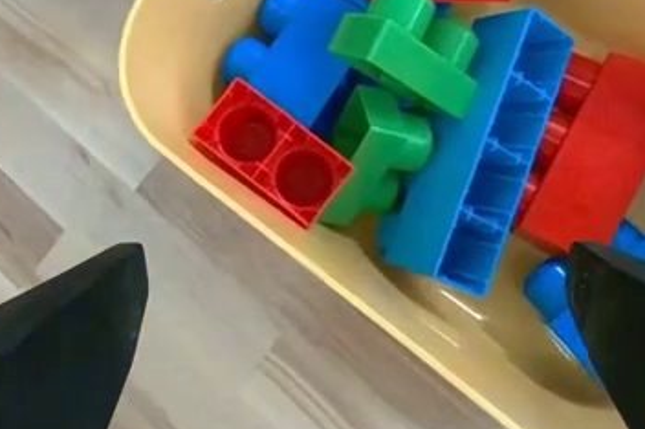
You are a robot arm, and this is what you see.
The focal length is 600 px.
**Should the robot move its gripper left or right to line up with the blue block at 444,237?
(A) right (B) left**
A

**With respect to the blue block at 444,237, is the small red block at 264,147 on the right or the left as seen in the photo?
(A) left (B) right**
A

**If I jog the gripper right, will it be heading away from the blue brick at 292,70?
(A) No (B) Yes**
B

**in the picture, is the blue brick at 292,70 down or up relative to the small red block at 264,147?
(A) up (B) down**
A

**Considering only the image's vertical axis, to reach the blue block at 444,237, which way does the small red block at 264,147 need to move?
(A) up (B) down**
B

